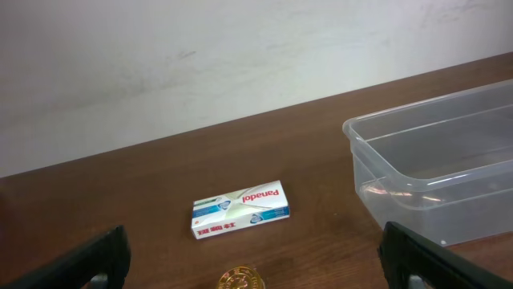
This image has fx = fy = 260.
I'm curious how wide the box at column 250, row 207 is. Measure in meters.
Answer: It's about 0.048 meters across.
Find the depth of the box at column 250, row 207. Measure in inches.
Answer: Roughly 12.8 inches from the viewpoint.
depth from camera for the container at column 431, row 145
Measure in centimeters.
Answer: Approximately 33.1 centimeters.
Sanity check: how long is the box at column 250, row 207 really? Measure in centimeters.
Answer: Somewhere around 12.2 centimeters.
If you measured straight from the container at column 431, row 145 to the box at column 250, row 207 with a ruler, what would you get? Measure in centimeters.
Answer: Estimated: 24.5 centimeters.
